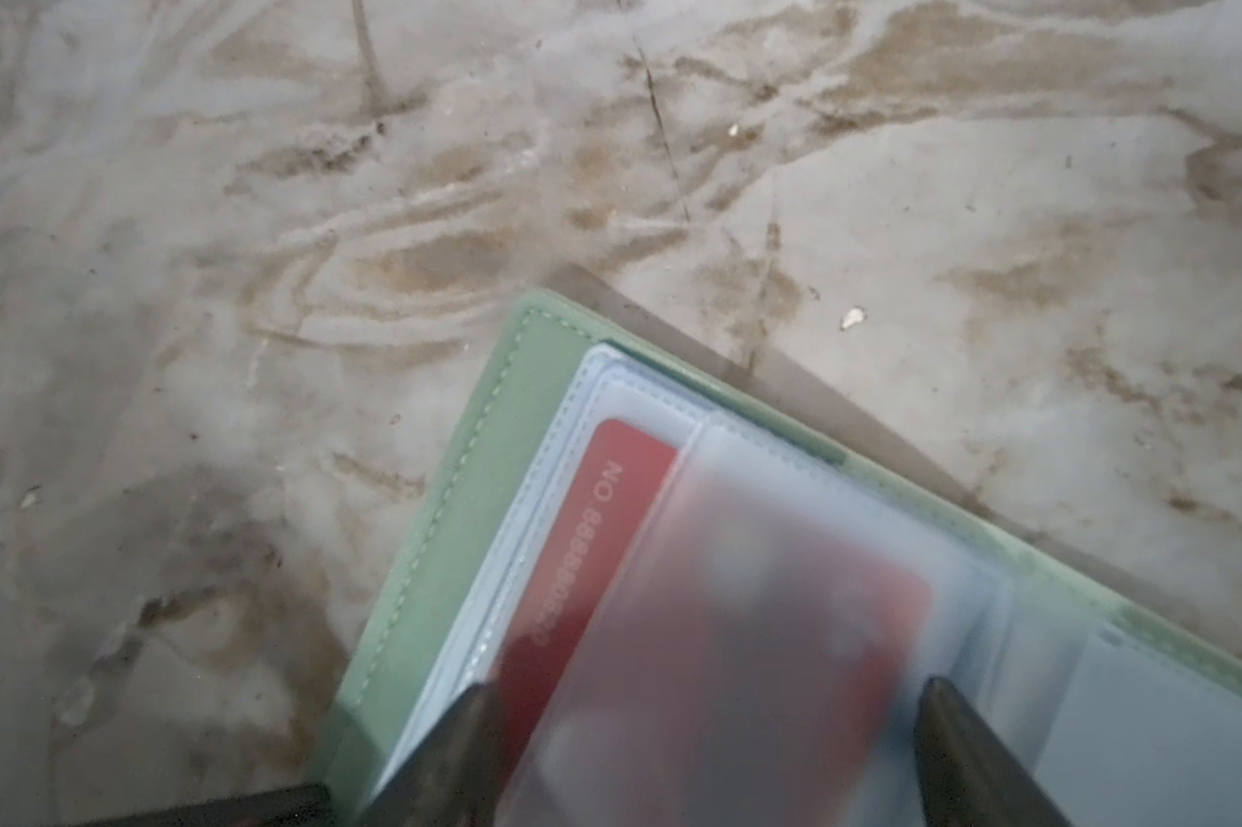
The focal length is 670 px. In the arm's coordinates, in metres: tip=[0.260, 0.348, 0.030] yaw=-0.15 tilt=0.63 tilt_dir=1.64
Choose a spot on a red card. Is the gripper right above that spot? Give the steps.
Red card: pixel (624, 459)
Where the gripper would land: (702, 709)
Error right in the image ≈ -0.012 m
Error up in the image ≈ 0.033 m
Image right, in the arm's axes = (cos(yaw), sin(yaw)) = (cos(-0.15), sin(-0.15)) = (0.989, -0.149)
Image up, in the arm's axes = (-sin(yaw), cos(yaw)) = (0.149, 0.989)
Move = error right × image right + error up × image up = -0.012 × (0.989, -0.149) + 0.033 × (0.149, 0.989) = (-0.007, 0.034) m
Target = tip + move = (0.260, 0.348) + (-0.007, 0.034) = (0.253, 0.382) m
Distance to move = √((-0.007)² + 0.034²) = 0.035 m
Lined up (within 0.02 m)? 0.035 ≥ 0.02, so no
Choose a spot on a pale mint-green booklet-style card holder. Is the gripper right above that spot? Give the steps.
Pale mint-green booklet-style card holder: pixel (711, 597)
Where the gripper would land: (702, 709)
Error right in the image ≈ 0.001 m
Error up in the image ≈ 0.014 m
Image right, in the arm's axes = (cos(yaw), sin(yaw)) = (cos(-0.15), sin(-0.15)) = (0.989, -0.149)
Image up, in the arm's axes = (-sin(yaw), cos(yaw)) = (0.149, 0.989)
Move = error right × image right + error up × image up = 0.001 × (0.989, -0.149) + 0.014 × (0.149, 0.989) = (0.003, 0.014) m
Target = tip + move = (0.260, 0.348) + (0.003, 0.014) = (0.263, 0.362) m
Distance to move = √(0.003² + 0.014²) = 0.014 m
Lined up (within 0.02 m)? 0.014 < 0.02, so yes
